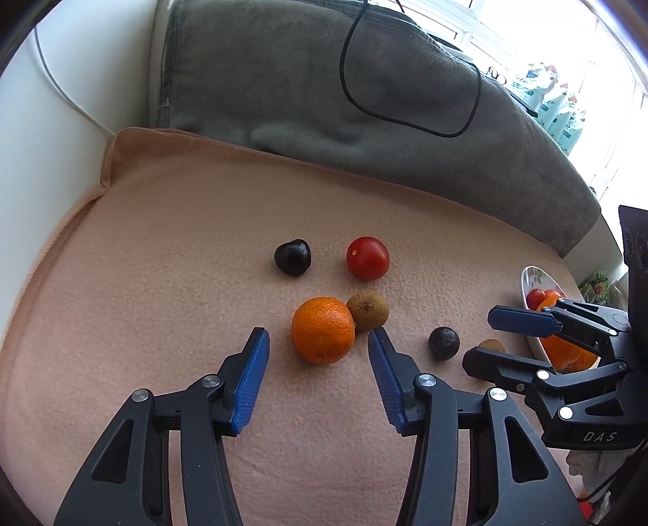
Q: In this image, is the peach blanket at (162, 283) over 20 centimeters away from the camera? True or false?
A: false
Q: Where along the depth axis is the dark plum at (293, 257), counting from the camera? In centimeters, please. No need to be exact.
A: The dark plum at (293, 257) sits about 16 centimeters away.
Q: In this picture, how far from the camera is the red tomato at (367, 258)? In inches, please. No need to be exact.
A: The camera is 7 inches from the red tomato at (367, 258).
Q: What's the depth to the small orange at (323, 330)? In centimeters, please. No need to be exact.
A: About 12 centimeters.
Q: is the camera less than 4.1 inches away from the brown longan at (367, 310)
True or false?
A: false
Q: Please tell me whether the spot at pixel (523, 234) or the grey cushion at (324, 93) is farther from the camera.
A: The spot at pixel (523, 234), I'd say.
